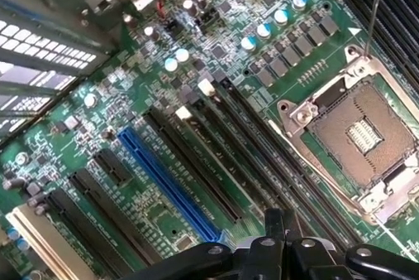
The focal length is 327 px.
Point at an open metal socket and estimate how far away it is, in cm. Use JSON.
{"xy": [367, 132], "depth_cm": 21.0}
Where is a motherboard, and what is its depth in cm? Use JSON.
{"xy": [240, 50], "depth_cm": 20.8}
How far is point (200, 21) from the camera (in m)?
0.198
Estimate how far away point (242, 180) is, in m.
0.209
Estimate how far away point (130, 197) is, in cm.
21.1
